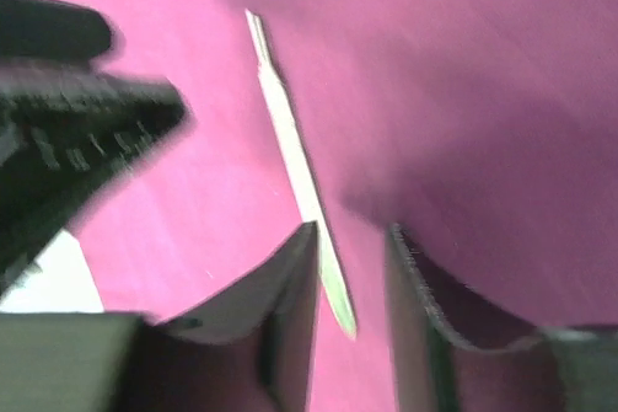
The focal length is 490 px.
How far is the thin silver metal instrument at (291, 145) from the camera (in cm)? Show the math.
Real size ≈ 12.1 cm
Edge pixels: (249, 11), (351, 337)
Apparent size = √((351 - 249)² + (337 - 11)²) = 342 px
Distance from the camera = focal length · real size / apparent size = 490 · 12.1 / 342 = 17.3 cm
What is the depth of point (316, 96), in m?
0.150
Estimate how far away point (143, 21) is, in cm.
20.2
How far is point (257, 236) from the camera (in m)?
0.202
